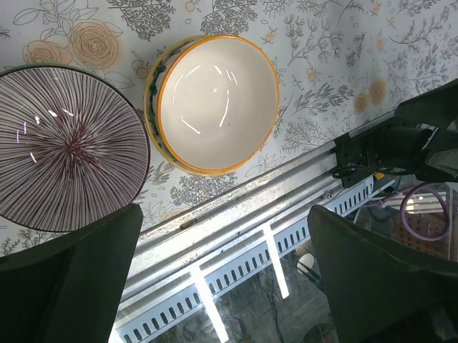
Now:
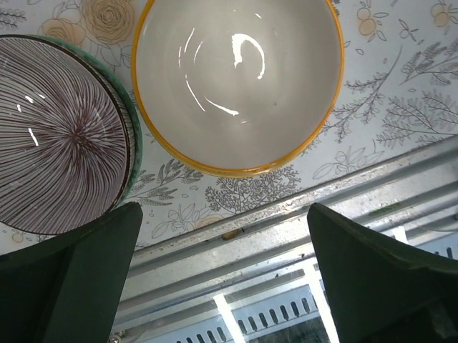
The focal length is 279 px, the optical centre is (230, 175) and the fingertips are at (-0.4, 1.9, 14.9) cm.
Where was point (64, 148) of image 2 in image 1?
[57, 158]
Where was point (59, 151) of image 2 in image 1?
[52, 161]
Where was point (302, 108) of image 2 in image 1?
[252, 130]
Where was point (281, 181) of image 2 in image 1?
[224, 179]
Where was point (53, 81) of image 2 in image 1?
[60, 100]
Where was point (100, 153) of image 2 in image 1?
[94, 162]
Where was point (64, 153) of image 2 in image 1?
[57, 162]
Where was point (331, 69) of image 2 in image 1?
[271, 107]
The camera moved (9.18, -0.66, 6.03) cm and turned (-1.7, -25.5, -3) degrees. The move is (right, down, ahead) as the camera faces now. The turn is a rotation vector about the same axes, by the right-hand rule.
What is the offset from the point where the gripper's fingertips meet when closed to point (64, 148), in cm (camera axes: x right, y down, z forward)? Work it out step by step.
Match in image 1: (57, 158)
Lens distortion: small
With the camera's turn undone = (57, 158) rotated by (1.7, 25.5, 3) degrees = (200, 148)
Disparity in x = 200 - 64 = 136 px
Pixels from centre = 200 - 230 = -30 px
Depth = (focal length * move right - pixels from centre * move ahead) / disparity = (279 * 9.18 - (-30) * 6.03) / 136 = (2561.22 - (-180.9)) / 136 = 2742.12 / 136 = 20.2 cm
Right of the camera: about -12.3 cm
Down from the camera: about -1.9 cm
Offset = (right, down, depth) - fingertips = (-12.3, -1.9, 20.2) - (-0.4, 1.9, 14.9) = (-11.9, -3.8, 5.3) cm
Would closing now pinch that exact spot? no
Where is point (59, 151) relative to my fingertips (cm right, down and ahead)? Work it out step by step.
Match in image 1: (52, 161)
Lens distortion: small
With the camera's turn undone = (52, 161) rotated by (1.7, 25.5, 3) degrees = (196, 150)
Disparity in x = 196 - 59 = 137 px
Pixels from centre = 196 - 230 = -34 px
Depth = (focal length * move right - pixels from centre * move ahead) / disparity = (279 * 9.18 - (-34) * 6.03) / 137 = (2561.22 - (-205.02)) / 137 = 2766.24 / 137 = 20.2 cm
Right of the camera: about -12.6 cm
Down from the camera: about -1.7 cm
Offset = (right, down, depth) - fingertips = (-12.6, -1.7, 20.2) - (-0.4, 1.9, 14.9) = (-12.2, -3.6, 5.3) cm
Would closing now pinch that exact spot? no
